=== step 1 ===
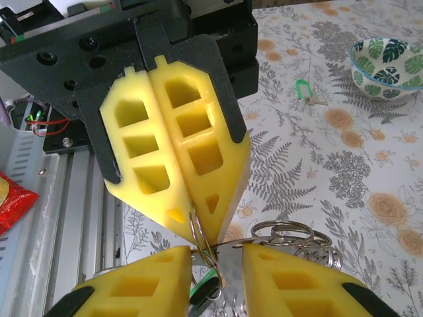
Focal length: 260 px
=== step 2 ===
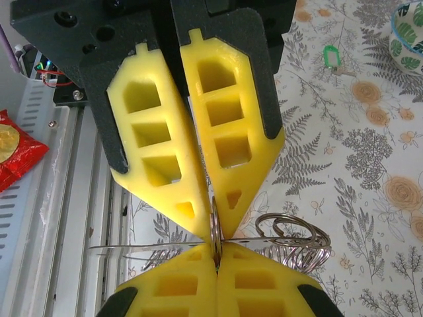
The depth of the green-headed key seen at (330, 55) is 39 cm.
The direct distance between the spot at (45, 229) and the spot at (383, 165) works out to 39 cm.
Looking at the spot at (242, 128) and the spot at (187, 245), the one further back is the spot at (187, 245).
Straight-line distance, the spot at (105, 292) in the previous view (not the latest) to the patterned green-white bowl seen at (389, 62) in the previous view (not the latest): 51 cm.
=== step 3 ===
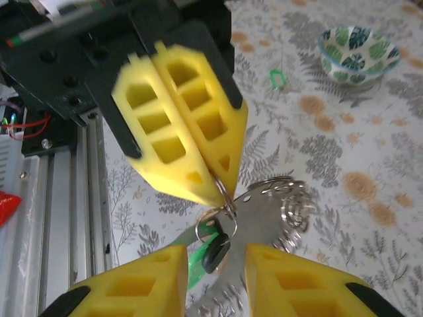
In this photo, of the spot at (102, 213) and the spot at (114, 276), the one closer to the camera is the spot at (114, 276).
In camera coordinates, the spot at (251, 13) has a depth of 56 cm.
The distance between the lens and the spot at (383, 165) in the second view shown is 31 cm.
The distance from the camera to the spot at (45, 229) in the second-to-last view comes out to 27 cm.
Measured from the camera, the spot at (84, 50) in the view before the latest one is 9 cm away.
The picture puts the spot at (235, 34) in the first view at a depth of 12 cm.
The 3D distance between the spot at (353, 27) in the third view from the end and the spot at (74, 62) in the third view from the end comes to 60 cm.
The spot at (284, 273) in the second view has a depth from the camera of 7 cm.
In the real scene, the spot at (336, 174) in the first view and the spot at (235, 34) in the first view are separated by 27 cm, point to point.
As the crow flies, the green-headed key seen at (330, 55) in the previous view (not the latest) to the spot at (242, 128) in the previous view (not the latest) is 38 cm.
